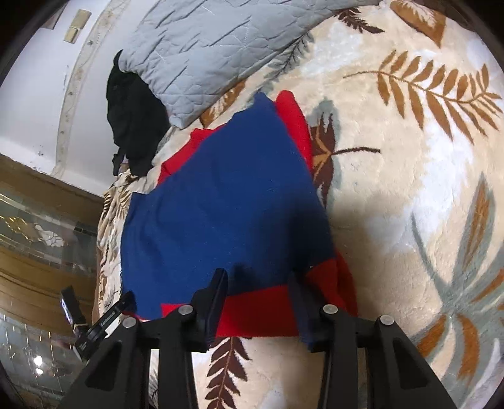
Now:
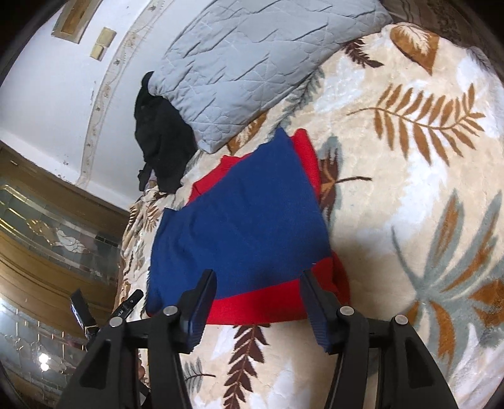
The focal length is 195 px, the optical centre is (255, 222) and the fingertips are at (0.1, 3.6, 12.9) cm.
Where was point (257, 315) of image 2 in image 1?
[242, 325]
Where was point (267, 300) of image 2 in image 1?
[253, 307]
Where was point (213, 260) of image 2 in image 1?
[180, 255]
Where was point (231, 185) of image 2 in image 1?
[203, 162]
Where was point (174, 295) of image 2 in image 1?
[145, 293]
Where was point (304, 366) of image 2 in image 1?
[296, 386]
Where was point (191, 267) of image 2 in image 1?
[158, 261]
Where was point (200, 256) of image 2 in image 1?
[166, 249]
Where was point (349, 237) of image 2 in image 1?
[355, 226]
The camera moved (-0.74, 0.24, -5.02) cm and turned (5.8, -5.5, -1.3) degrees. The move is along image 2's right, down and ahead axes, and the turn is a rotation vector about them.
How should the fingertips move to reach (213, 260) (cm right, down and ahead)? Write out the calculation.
Match in image 1: (180, 255)
Lens distortion: too large to triangulate
Estimated depth ≈ 24.9 cm
Right of the camera ≈ -5.6 cm
Down from the camera ≈ 5.1 cm
Offset = (right, down, depth) - fingertips = (-5.6, 5.1, 24.9) - (0.1, 3.6, 12.9) = (-5.7, 1.5, 12.0) cm
Is that point where the fingertips would close? no
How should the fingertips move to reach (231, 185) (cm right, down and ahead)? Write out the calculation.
Match in image 1: (203, 162)
Lens distortion: small
With the camera's turn undone = (203, 162) rotated by (-5.8, 5.5, 1.3) degrees = (225, 183)
Shift in x = 225 - 231 = -6 px, too small to triangulate
Estimated depth ≈ 28.7 cm
Right of the camera ≈ -3.7 cm
Down from the camera ≈ -5.5 cm
Offset = (right, down, depth) - fingertips = (-3.7, -5.5, 28.7) - (0.1, 3.6, 12.9) = (-3.8, -9.1, 15.8) cm
Is that point where the fingertips would close? no
